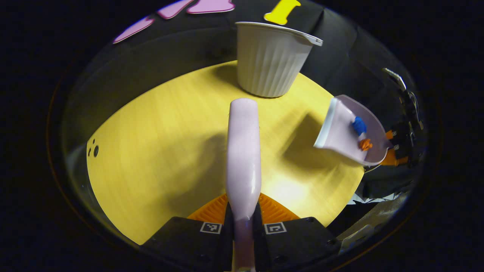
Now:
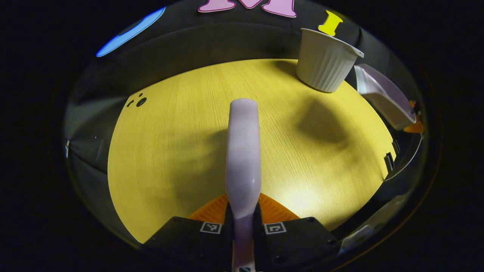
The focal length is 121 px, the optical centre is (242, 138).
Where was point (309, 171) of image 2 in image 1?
hidden
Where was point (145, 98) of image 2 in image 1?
[97, 146]
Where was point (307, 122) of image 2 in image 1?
hidden
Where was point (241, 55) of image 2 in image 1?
[173, 72]
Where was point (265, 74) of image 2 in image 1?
[200, 90]
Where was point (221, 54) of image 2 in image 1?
[151, 79]
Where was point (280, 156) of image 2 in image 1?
hidden
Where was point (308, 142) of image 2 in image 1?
hidden
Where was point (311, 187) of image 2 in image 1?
hidden
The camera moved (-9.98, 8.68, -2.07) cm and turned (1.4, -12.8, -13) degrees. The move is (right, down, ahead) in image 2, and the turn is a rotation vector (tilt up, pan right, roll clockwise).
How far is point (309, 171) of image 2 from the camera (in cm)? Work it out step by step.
Match in image 1: hidden, so can't triangulate
Depth by eye ≈ 22.4 cm
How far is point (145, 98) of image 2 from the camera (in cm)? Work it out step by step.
Match in image 1: (97, 146)
Lens distortion: too large to triangulate
Depth by eye ≈ 32.4 cm
